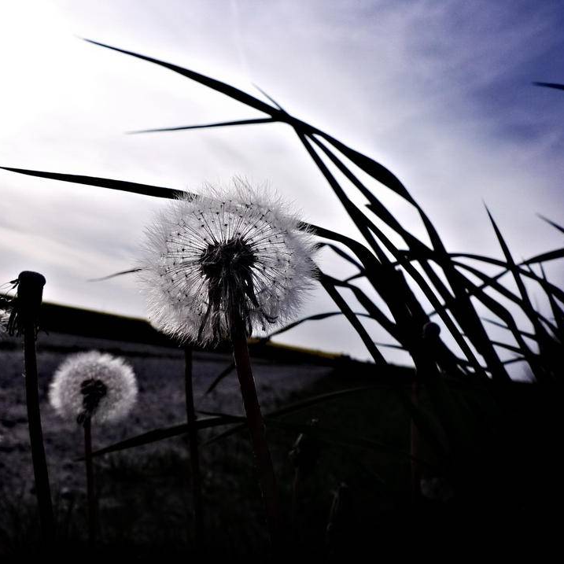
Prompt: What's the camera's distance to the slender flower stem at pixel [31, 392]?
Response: 252 millimetres

